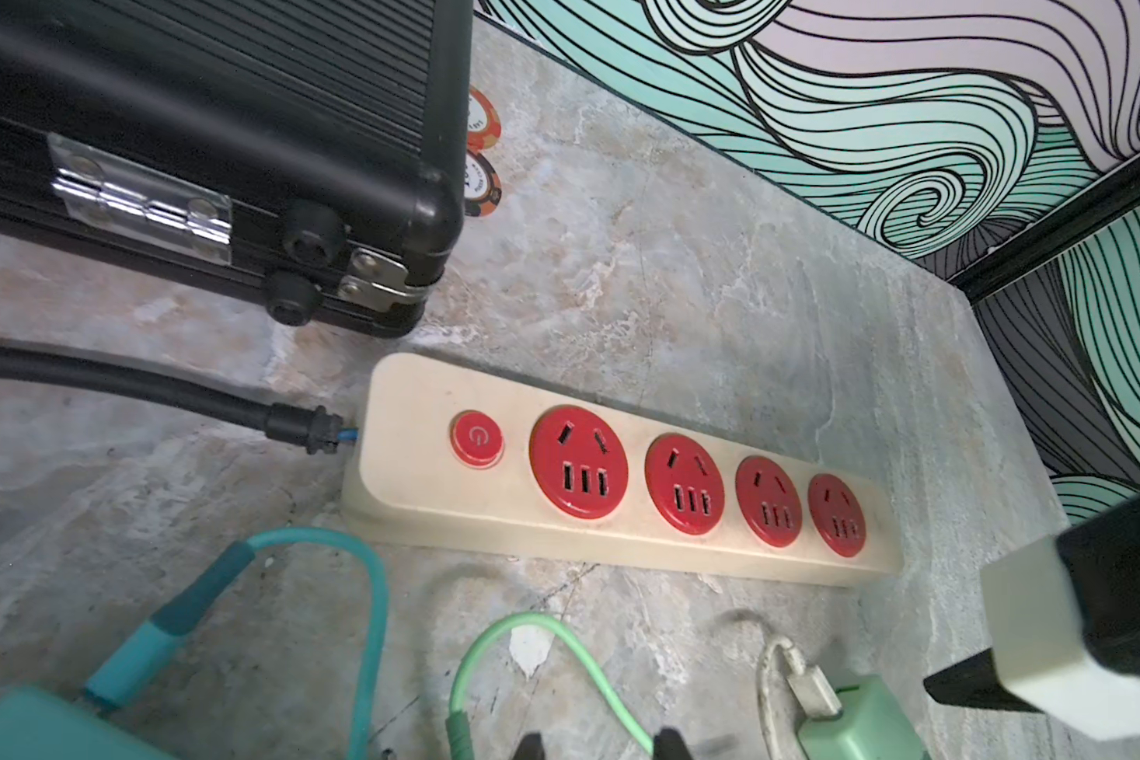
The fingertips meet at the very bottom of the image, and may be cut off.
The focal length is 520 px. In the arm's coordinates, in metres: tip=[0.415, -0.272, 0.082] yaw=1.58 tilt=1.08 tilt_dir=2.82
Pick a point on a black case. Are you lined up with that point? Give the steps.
Black case: pixel (186, 71)
Where the gripper would land if it went straight down: (485, 754)
Error right in the image ≈ -0.103 m
Error up in the image ≈ 0.124 m
Image right, in the arm's axes = (cos(yaw), sin(yaw)) = (cos(1.58), sin(1.58)) = (-0.009, 1.000)
Image up, in the arm's axes = (-sin(yaw), cos(yaw)) = (-1.000, -0.009)
Move = error right · image right + error up · image up = -0.103 · (-0.009, 1.000) + 0.124 · (-1.000, -0.009) = (-0.123, -0.104) m
Target = tip + move = (0.415, -0.272) + (-0.123, -0.104) = (0.292, -0.376) m
Length of the move = √((-0.123)² + (-0.104)²) = 0.161 m
Lined up (within 0.02 m)? 0.161 ≥ 0.02, so no
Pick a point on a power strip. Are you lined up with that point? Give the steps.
Power strip: pixel (615, 475)
Where the gripper would land if it went straight down: (485, 754)
Error right in the image ≈ 0.031 m
Error up in the image ≈ 0.079 m
Image right, in the arm's axes = (cos(yaw), sin(yaw)) = (cos(1.58), sin(1.58)) = (-0.009, 1.000)
Image up, in the arm's axes = (-sin(yaw), cos(yaw)) = (-1.000, -0.009)
Move = error right · image right + error up · image up = 0.031 · (-0.009, 1.000) + 0.079 · (-1.000, -0.009) = (-0.079, 0.030) m
Target = tip + move = (0.415, -0.272) + (-0.079, 0.030) = (0.336, -0.242) m
Length of the move = √((-0.079)² + 0.030²) = 0.085 m
Lined up (within 0.02 m)? 0.085 ≥ 0.02, so no
